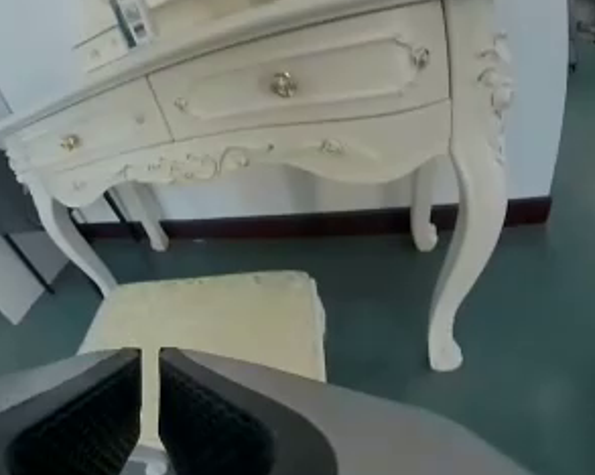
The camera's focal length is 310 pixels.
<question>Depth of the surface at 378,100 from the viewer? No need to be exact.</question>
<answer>Around 37 cm.</answer>
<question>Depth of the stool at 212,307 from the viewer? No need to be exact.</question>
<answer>Around 45 cm.</answer>
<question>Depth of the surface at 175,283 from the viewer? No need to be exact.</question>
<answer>Around 48 cm.</answer>
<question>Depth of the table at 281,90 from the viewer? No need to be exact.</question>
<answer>Around 35 cm.</answer>
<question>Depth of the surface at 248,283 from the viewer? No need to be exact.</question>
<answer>Around 47 cm.</answer>
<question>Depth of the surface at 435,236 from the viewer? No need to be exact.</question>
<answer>Around 101 cm.</answer>
